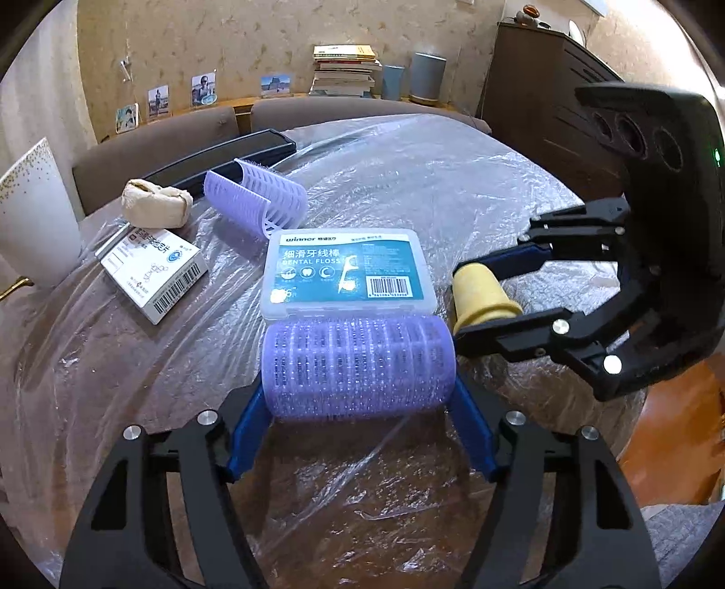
dental floss box (x, y): (348, 272)
Euclidean distance the spot at (319, 261) to the spot at (347, 427): 7.6 centimeters
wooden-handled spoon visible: no
pixel of the purple hair roller: (358, 366)
dist the spot at (478, 235) to the spot at (420, 125): 23.1 centimeters
distance from the white carton located at (154, 272) to the spot at (295, 69): 121.2 centimeters
